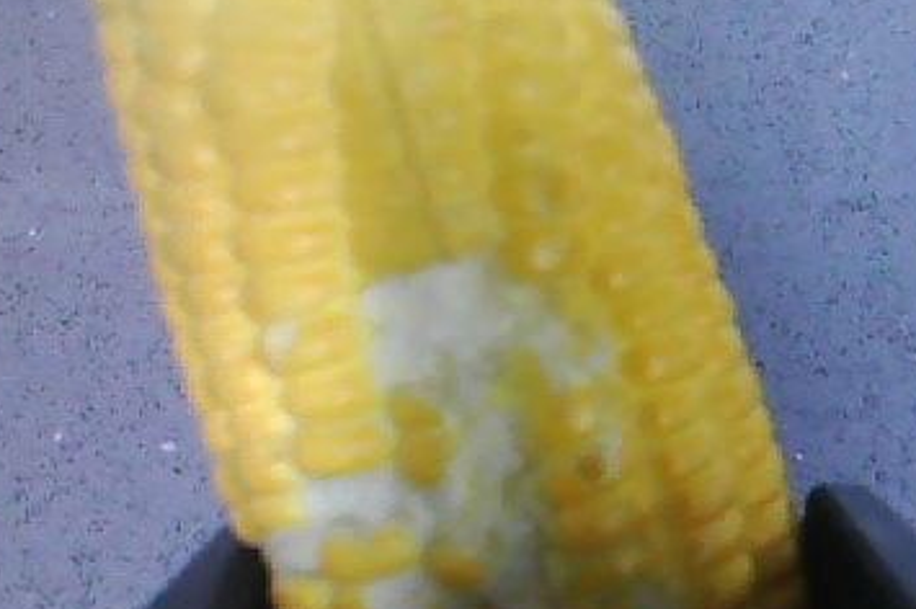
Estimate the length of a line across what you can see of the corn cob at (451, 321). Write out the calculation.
Actual span ≈ 4.3 cm
Edges: (192, 397), (707, 246)
Span in the image = √((707 − 192)² + (397 − 246)²) = 537 px
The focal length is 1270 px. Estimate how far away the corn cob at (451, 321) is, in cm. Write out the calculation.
Distance = focal length × actual span / span in the image = 1270 × 4.3 / 537 = 10.2 cm
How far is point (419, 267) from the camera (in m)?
0.094
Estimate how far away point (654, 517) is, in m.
0.098
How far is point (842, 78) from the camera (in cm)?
49.1
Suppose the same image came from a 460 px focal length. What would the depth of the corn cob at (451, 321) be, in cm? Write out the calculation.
Distance = focal length × actual span / span in the image = 460 × 4.3 / 537 = 3.7 cm
